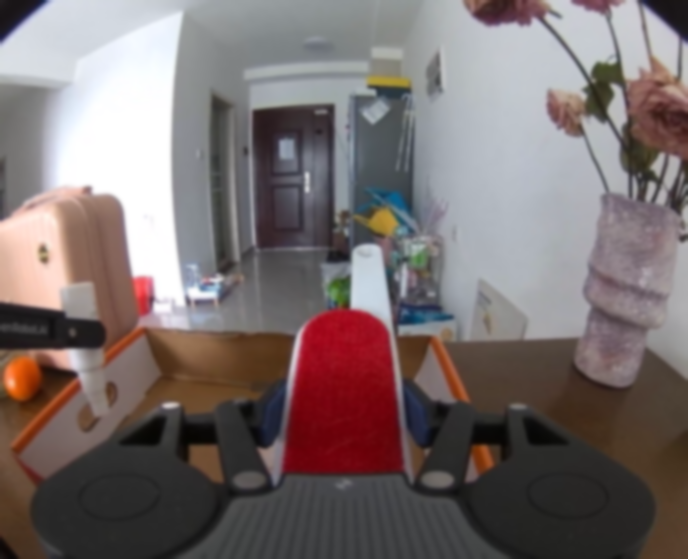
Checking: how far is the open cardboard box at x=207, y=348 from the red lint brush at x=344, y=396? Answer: 25 cm
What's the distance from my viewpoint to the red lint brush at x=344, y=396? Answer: 12 cm
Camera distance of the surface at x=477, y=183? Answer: 125 cm
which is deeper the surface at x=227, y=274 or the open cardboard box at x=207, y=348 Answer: the surface at x=227, y=274
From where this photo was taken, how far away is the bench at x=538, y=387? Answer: 32 cm
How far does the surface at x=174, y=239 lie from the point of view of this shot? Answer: 230 cm
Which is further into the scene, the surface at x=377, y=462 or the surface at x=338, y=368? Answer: the surface at x=338, y=368
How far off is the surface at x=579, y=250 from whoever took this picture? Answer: 63 cm
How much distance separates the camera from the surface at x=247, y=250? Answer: 438 cm
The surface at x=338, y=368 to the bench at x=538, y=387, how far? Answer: 31 cm
